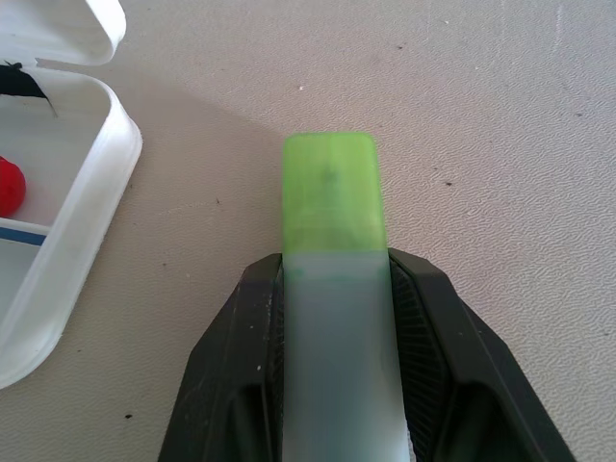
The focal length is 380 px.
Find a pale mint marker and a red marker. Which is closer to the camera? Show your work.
Pale mint marker: pixel (343, 387), depth: about 7.7 cm
Red marker: pixel (15, 178), depth: about 10.7 cm
Compare the depths: 7.7 < 10.7
Answer: pale mint marker
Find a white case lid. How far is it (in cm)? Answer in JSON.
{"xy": [67, 31], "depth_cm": 10.4}
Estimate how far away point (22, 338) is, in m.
0.086
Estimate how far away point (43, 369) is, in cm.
9.7
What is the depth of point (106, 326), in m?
0.101
